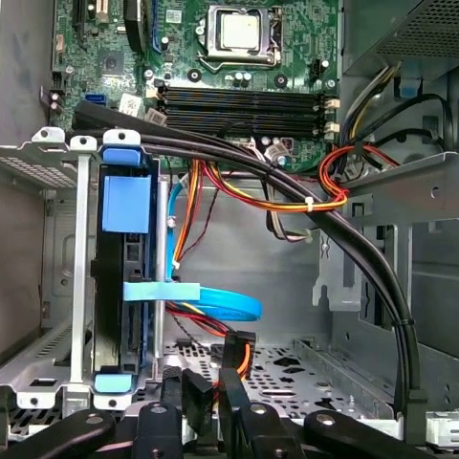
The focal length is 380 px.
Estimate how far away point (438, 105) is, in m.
0.339
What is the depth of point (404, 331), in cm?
20.1
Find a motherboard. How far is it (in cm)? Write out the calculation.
Location: (241, 71)
Edge pixels: (52, 85), (336, 85)
Apparent size = 336 − 52 = 284 px
Actual size ≈ 24.1 cm
Depth = focal length × actual size ÷ apparent size = 380 × 24.1 ÷ 284 = 32.2 cm
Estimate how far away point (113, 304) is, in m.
0.179
